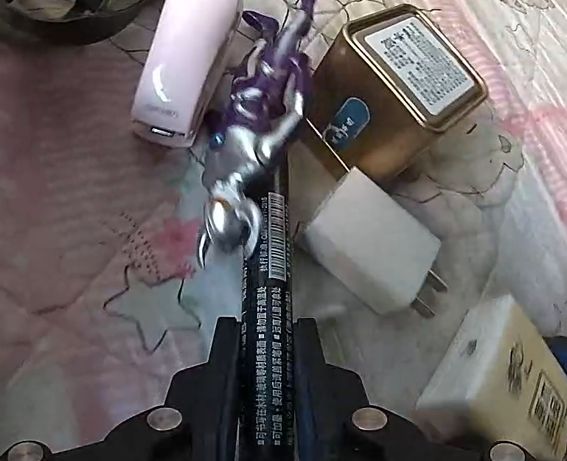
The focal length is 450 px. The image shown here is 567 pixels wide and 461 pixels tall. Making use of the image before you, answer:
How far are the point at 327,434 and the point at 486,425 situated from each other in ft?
0.224

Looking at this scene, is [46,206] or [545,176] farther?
[545,176]

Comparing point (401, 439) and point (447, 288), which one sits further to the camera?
point (447, 288)

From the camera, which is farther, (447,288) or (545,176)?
(545,176)

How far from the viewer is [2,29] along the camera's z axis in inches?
5.23

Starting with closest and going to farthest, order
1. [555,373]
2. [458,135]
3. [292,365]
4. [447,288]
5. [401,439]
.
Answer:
[401,439]
[292,365]
[555,373]
[447,288]
[458,135]

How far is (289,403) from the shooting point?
0.325 feet

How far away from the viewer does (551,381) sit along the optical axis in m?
0.133

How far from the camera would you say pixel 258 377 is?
10.0cm

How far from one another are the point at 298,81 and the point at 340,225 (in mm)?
45

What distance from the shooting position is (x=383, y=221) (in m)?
0.141

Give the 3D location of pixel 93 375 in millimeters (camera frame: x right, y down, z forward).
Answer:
(-51, 40, 111)

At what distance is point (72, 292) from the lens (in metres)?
0.116

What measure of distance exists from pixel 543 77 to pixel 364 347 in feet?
0.755

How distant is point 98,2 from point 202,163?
0.065m

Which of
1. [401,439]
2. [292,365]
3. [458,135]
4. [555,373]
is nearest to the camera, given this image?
[401,439]

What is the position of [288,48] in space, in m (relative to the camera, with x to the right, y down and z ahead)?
(0.002, -0.057, 0.134)

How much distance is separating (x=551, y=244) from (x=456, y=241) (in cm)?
6.7

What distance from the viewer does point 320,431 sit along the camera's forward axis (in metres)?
0.076

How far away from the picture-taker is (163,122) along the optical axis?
0.421ft

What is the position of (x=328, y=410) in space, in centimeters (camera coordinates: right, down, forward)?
(0.9, 3.4, 8.1)

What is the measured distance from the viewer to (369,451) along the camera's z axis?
72 mm

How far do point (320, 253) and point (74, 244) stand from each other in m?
0.074
